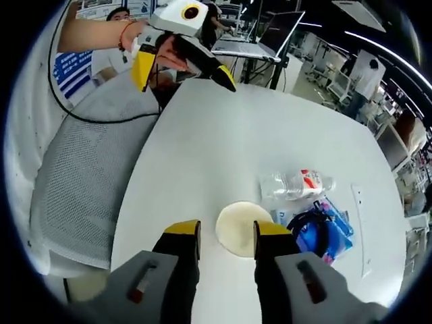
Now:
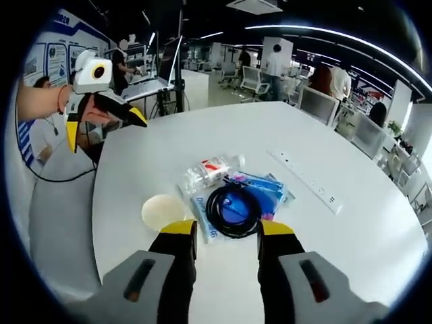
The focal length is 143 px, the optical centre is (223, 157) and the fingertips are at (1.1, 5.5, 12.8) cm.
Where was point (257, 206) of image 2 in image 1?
[325, 245]
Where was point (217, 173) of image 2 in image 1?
[311, 191]
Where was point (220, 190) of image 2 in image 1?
[306, 214]
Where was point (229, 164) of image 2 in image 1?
[323, 185]
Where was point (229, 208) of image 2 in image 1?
[303, 236]
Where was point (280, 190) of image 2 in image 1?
[350, 238]
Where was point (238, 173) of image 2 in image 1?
[324, 198]
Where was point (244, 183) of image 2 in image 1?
[329, 217]
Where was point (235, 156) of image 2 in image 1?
[330, 178]
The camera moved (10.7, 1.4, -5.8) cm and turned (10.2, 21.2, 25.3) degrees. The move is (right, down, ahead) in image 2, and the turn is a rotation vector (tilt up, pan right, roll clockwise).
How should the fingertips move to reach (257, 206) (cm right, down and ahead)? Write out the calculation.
Match in image 1: (325, 245)
Lens distortion: too large to triangulate
Estimated depth ≈ 27.2 cm
Right of the camera ≈ 6.9 cm
Down from the camera ≈ 10.0 cm
Offset = (right, down, depth) - fingertips = (6.9, 10.0, 27.2) - (1.1, 5.5, 12.8) = (5.8, 4.5, 14.4) cm
Between the fingers? no
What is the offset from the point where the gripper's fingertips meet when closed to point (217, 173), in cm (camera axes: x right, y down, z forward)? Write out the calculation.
Match in image 1: (311, 191)
Lens distortion: too large to triangulate
Estimated depth ≈ 31.4 cm
Right of the camera = (x - centre x) * depth / focal length = (217 - 223) * 31.4 / 143 = -1.3 cm
Down from the camera = (y - centre y) * depth / focal length = (173 - 157) * 31.4 / 143 = 3.5 cm
Offset = (right, down, depth) - fingertips = (-1.3, 3.5, 31.4) - (1.1, 5.5, 12.8) = (-2.4, -2.0, 18.6) cm
Between the fingers? no
